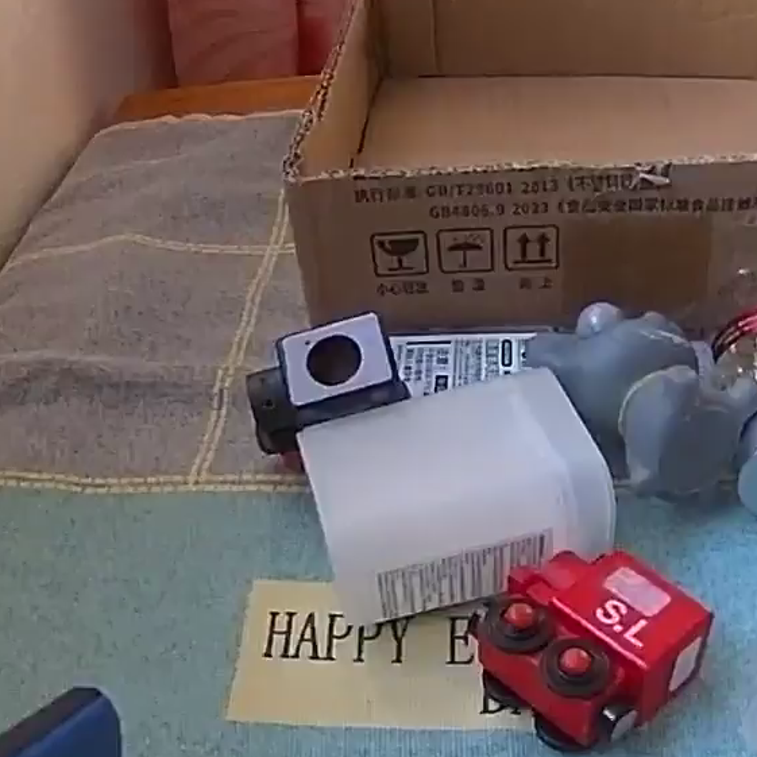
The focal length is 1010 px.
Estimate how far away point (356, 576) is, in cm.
27.6
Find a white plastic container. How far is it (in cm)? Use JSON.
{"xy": [450, 489], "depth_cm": 28.4}
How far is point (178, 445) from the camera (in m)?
0.36
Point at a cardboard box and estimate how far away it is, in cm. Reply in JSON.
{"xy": [555, 124], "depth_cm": 50.6}
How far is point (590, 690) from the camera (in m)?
0.25
